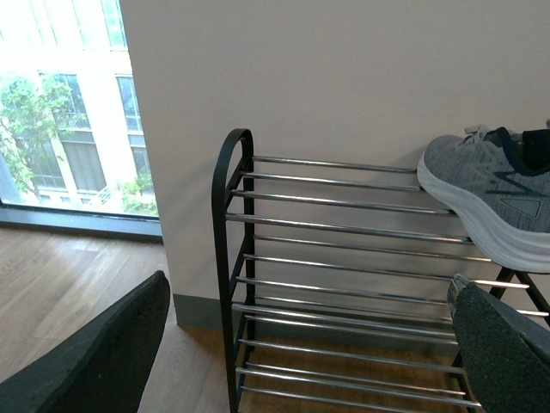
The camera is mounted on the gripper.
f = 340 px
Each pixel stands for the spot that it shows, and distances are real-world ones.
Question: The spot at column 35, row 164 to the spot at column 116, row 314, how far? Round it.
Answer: about 144 cm

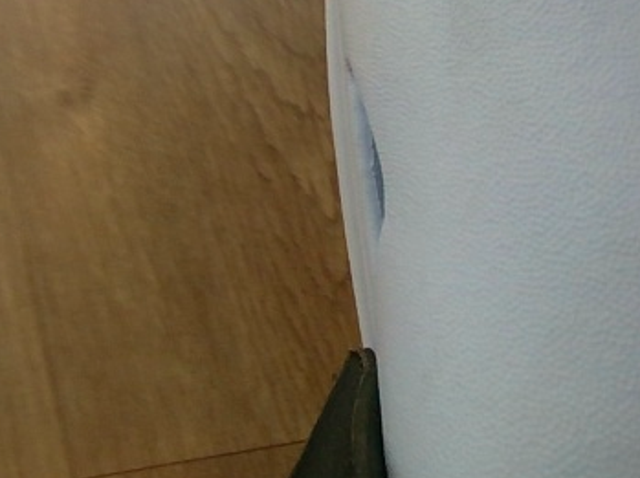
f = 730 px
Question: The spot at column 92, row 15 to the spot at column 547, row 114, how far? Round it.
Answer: about 18 cm

